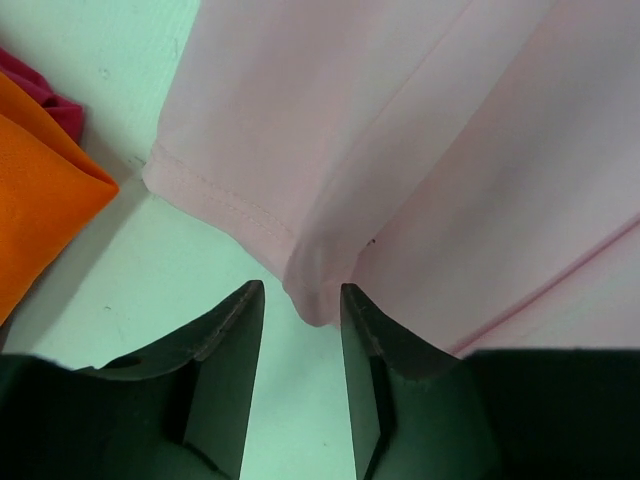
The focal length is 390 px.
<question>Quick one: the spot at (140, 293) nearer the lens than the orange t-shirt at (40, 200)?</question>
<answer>no</answer>
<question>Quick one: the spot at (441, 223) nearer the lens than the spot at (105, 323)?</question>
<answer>yes</answer>
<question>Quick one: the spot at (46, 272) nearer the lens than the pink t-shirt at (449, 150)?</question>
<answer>no</answer>
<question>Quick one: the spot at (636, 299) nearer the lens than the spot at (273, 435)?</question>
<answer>yes</answer>
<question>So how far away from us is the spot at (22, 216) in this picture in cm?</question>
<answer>about 16.4 cm</answer>
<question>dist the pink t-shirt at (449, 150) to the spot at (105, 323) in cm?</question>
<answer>about 22.2 cm</answer>
